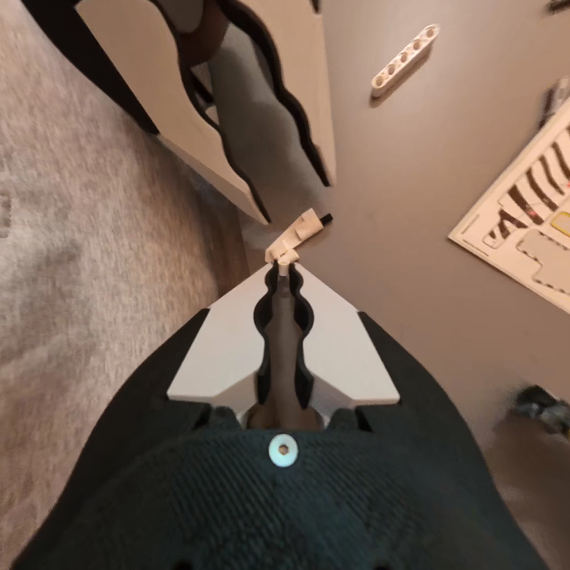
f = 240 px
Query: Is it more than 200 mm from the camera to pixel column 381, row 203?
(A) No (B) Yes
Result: A
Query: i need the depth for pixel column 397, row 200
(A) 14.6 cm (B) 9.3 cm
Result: A
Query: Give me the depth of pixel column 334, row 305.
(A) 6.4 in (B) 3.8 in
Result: B
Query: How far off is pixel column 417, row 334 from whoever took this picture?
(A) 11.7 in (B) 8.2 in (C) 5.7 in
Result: C
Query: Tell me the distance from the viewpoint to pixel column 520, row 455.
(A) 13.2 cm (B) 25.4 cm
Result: A
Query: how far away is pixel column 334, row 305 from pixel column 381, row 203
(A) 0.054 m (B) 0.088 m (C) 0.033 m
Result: B
